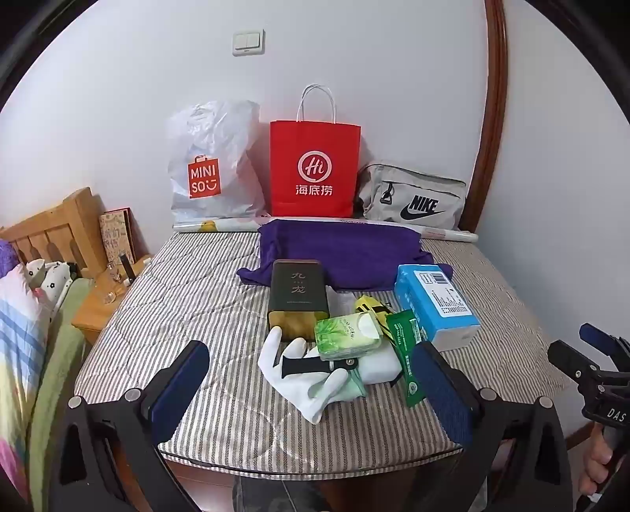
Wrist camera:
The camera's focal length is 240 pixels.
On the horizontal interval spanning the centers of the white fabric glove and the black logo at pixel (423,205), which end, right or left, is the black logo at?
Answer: right
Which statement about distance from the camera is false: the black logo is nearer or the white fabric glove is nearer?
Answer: the black logo is nearer
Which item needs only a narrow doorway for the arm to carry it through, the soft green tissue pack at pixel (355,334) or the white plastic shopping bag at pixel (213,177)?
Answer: the soft green tissue pack
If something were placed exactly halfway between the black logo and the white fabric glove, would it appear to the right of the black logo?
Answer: no
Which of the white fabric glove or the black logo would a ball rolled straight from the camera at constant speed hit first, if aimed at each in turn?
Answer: the white fabric glove
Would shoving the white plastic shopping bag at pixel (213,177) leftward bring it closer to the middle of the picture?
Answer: no
